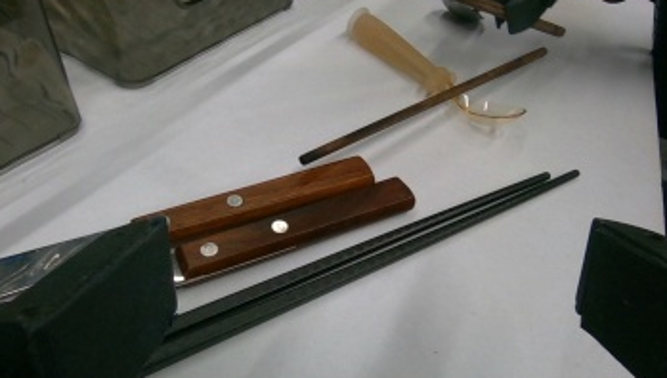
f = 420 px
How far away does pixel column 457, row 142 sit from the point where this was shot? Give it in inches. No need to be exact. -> About 9 in
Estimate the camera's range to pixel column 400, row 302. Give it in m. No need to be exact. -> About 0.15 m
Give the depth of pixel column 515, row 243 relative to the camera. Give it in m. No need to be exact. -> About 0.18 m
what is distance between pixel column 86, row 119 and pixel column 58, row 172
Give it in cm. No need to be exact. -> About 3 cm
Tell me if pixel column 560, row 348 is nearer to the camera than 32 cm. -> Yes
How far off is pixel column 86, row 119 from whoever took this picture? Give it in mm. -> About 190 mm
